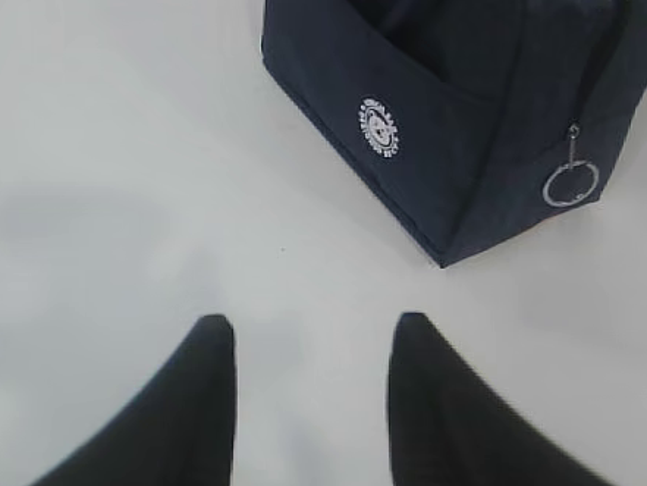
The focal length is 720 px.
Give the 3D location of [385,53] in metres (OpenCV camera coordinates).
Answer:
(0.030, -0.092, 0.347)

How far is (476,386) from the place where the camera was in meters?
0.095

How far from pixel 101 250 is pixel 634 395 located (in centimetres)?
28.8

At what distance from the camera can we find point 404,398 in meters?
0.106

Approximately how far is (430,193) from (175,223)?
15.0cm

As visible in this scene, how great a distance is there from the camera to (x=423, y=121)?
350 mm

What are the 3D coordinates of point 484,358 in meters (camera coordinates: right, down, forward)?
(0.082, 0.058, 0.378)

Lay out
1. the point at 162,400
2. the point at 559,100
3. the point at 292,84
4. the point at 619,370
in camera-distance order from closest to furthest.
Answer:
the point at 162,400
the point at 559,100
the point at 619,370
the point at 292,84

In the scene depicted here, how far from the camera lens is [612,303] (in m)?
0.399

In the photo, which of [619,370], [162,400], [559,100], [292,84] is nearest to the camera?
[162,400]

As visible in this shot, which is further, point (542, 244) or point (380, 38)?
point (542, 244)

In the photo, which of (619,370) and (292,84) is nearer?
(619,370)

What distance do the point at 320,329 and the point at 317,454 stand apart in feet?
0.209

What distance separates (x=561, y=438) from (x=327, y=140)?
0.714 ft

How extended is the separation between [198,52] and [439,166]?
0.761ft

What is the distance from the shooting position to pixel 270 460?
1.130ft

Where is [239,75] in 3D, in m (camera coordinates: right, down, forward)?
(-0.058, -0.117, 0.494)

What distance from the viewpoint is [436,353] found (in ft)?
0.348

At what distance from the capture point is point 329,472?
0.342 m

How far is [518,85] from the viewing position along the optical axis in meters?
0.303

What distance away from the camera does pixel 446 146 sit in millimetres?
346

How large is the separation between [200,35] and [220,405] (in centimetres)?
45.4
